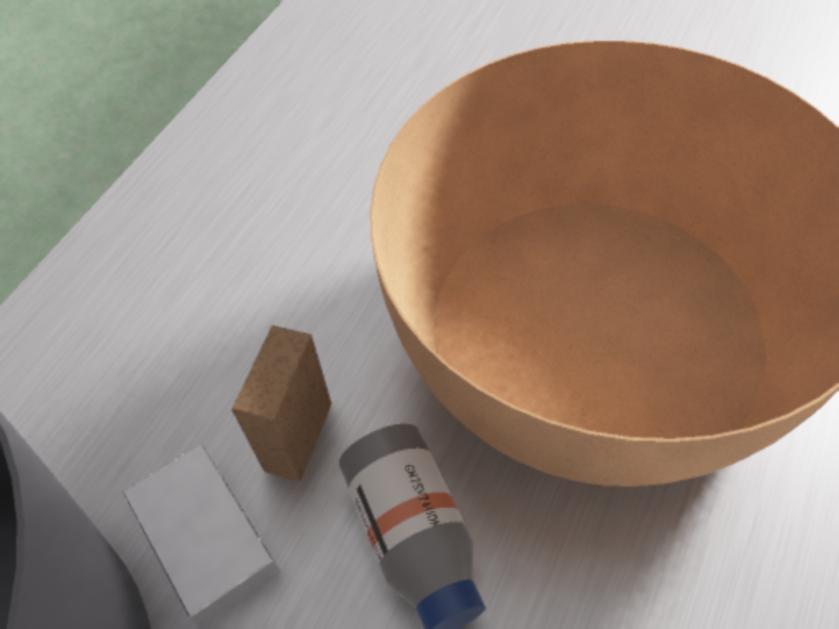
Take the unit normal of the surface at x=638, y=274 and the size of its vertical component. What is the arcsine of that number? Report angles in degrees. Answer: 90 deg
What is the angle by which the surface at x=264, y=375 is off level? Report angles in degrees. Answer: 0 deg
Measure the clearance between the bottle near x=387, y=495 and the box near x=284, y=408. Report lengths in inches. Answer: 0.9 in
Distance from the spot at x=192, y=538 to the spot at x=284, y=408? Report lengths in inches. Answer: 3.3 in
